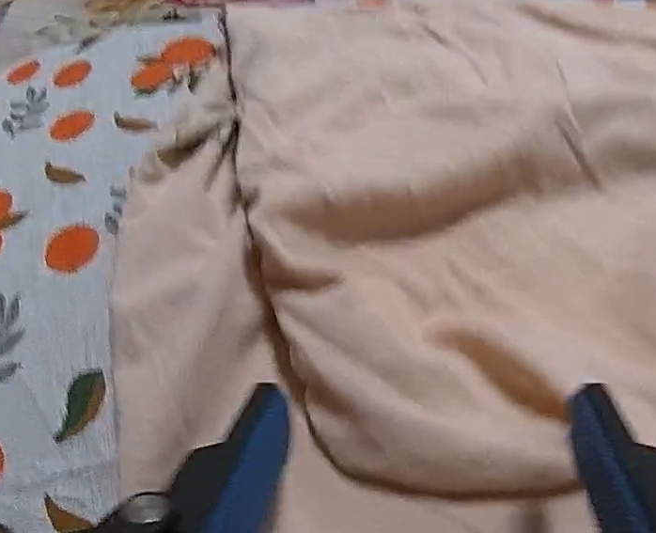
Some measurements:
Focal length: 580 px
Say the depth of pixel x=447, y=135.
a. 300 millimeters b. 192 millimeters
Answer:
b.
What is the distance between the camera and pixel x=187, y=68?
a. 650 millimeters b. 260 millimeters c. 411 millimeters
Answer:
b.
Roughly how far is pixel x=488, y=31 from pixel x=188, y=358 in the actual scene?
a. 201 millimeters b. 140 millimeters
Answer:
a.
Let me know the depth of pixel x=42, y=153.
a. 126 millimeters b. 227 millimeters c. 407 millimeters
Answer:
b.
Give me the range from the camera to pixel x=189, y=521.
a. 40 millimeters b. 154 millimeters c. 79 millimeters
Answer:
c.
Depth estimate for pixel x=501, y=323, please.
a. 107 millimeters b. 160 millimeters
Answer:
b.
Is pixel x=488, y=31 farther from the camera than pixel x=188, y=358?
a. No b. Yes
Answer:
b.
